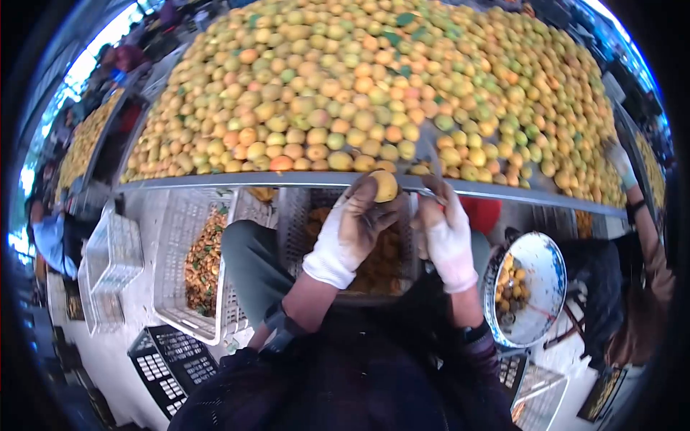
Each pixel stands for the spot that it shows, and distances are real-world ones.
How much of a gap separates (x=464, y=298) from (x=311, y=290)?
0.642 feet

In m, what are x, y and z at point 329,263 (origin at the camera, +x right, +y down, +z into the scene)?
(-0.018, 0.054, 0.261)

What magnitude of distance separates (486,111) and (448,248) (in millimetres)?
415

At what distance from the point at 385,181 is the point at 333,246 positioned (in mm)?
102

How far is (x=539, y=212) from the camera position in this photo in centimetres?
70.8

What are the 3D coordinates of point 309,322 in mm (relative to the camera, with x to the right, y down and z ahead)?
(-44, 133, 260)

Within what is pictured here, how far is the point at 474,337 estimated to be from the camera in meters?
0.23

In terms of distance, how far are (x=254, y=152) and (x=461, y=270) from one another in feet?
1.46

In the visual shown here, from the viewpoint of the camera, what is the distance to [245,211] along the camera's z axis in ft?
2.23

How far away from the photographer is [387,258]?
0.67 metres

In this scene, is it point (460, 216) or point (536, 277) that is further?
point (536, 277)

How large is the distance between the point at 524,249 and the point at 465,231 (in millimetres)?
547

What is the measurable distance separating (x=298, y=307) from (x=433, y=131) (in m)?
0.50

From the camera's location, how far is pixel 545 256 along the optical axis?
1.485 feet

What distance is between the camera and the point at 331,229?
26.6 cm

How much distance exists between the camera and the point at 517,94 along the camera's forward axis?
0.40 metres

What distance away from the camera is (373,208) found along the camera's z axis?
1.056 ft

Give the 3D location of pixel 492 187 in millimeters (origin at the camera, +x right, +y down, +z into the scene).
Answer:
(301, -63, 372)

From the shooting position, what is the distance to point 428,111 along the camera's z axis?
17.59 inches
